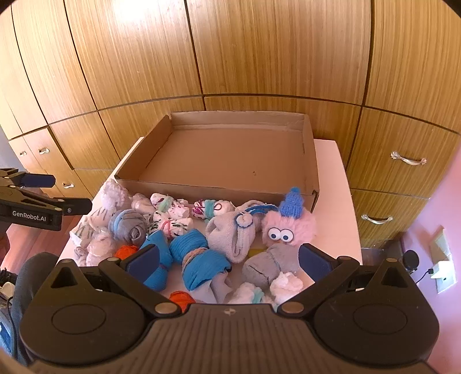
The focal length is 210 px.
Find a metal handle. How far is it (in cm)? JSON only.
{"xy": [394, 155], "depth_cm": 32.8}
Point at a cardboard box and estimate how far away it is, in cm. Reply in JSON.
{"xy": [239, 157], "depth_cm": 33.3}
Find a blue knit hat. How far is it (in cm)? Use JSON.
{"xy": [290, 206], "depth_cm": 19.9}
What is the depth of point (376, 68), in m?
0.233
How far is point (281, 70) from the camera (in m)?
0.294
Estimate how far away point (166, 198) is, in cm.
25.6
